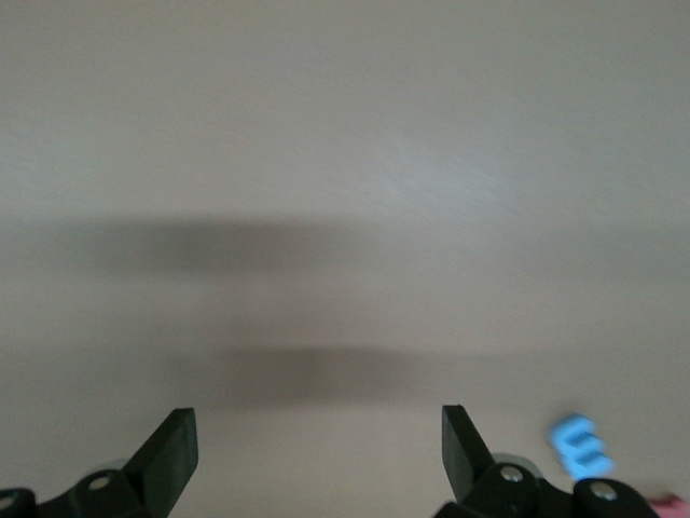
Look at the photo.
Query: Give the depth of the blue letter seen at (577, 445) relative to the camera. [cm]
Result: The camera is 25.2 centimeters from the blue letter seen at (577, 445).
Query: Give the depth of the spot at pixel (246, 490) relative to the camera. [cm]
Result: The camera is 24.5 centimeters from the spot at pixel (246, 490).
Query: Give the depth of the spot at pixel (623, 82) relative to the camera. [cm]
Result: The camera is 22.9 centimeters from the spot at pixel (623, 82).
Query: Give the depth of the spot at pixel (639, 487) relative to the camera. [cm]
Result: The camera is 25.9 centimeters from the spot at pixel (639, 487).
Query: Give the depth of the spot at pixel (336, 277) relative to the camera. [cm]
Result: The camera is 23.4 centimeters from the spot at pixel (336, 277).
